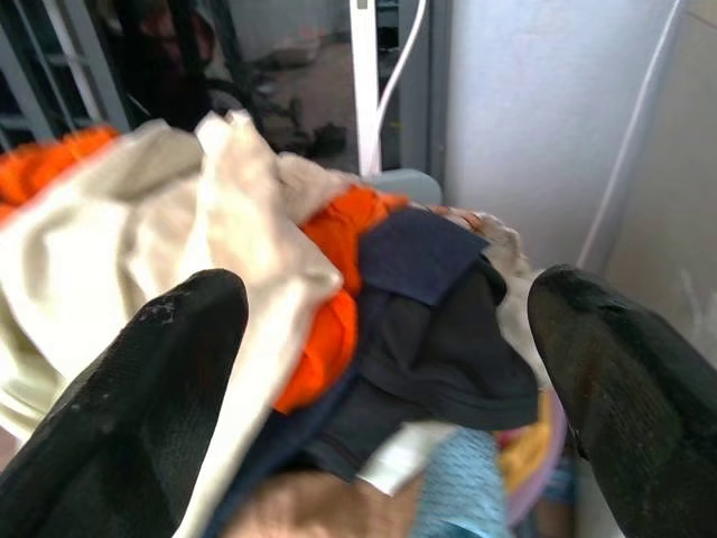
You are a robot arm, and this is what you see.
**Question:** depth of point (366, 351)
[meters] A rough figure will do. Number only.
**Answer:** 0.24

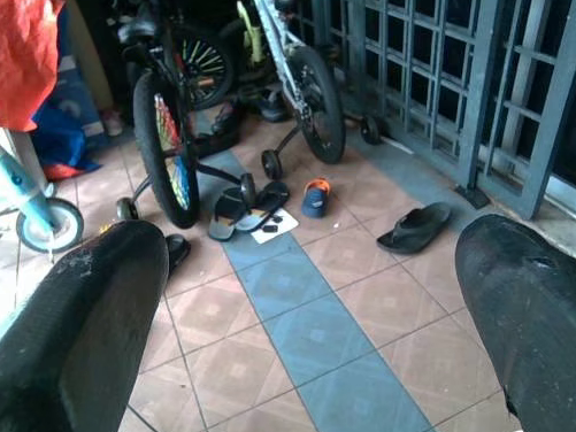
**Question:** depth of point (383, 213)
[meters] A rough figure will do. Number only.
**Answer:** 1.29

